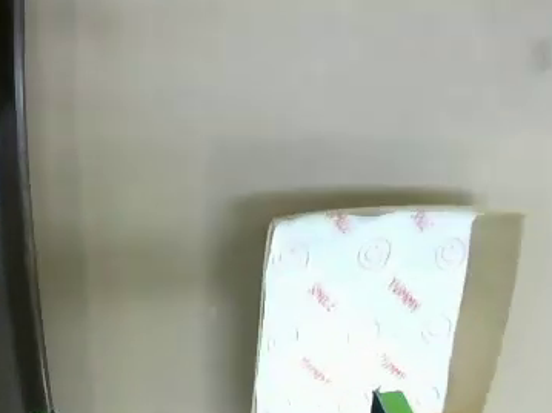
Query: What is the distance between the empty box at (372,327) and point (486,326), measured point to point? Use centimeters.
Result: Just about 6.6cm.
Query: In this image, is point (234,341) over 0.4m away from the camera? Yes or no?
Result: No.
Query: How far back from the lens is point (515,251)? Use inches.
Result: I'd say 10.5in.
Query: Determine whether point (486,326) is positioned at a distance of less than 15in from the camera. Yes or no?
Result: Yes.
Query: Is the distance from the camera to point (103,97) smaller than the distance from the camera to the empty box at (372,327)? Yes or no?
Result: Yes.
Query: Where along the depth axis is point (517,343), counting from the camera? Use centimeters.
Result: Maybe 31.6cm.
